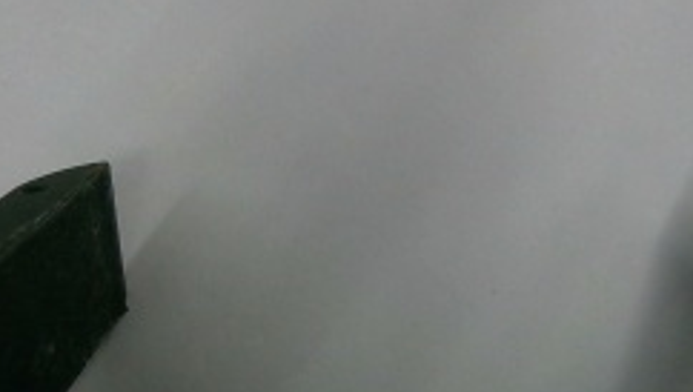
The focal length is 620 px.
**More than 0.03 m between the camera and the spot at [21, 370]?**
Yes.

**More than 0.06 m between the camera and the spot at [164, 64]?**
Yes.

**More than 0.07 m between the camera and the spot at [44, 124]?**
Yes.

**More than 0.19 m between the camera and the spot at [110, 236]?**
No.

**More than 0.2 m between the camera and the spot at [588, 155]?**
No.

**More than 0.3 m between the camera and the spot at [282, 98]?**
No.

